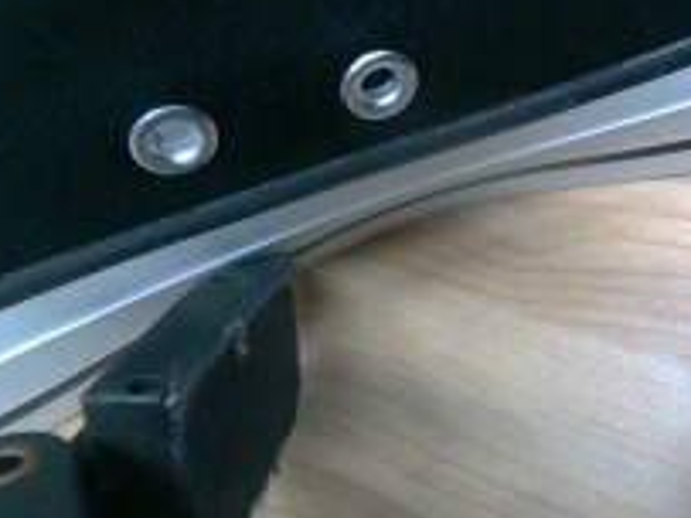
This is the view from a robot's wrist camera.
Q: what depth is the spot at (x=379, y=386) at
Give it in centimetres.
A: The depth is 10.8 cm.
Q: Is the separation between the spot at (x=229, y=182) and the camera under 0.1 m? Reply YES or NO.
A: YES
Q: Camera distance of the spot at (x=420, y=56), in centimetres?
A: It's about 7.9 cm away.
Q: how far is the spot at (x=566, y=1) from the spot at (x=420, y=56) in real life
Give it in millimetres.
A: Around 18 mm.
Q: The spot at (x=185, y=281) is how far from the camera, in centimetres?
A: Depth: 8.5 cm.
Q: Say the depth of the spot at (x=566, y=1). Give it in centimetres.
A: Estimated at 8.1 cm.
